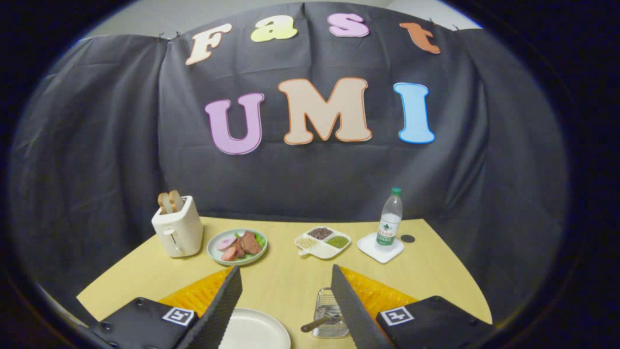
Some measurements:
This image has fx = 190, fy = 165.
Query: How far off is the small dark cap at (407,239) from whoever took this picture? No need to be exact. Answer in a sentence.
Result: Relative to the camera, the small dark cap at (407,239) sits at a depth of 57 centimeters.
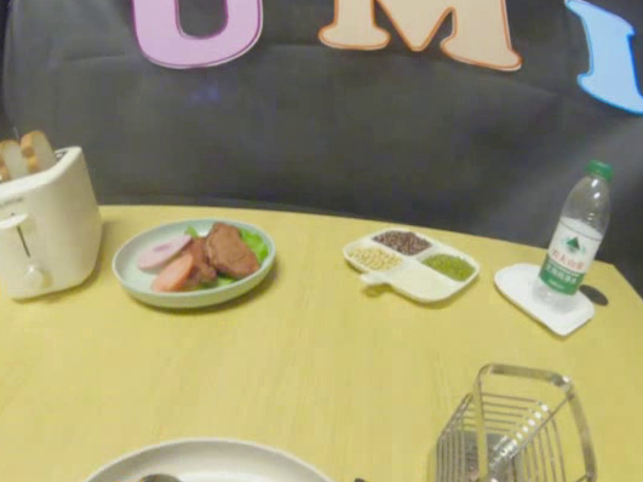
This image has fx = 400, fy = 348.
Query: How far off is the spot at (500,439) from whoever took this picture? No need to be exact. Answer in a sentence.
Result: Relative to the camera, the spot at (500,439) sits at a depth of 26 centimeters.
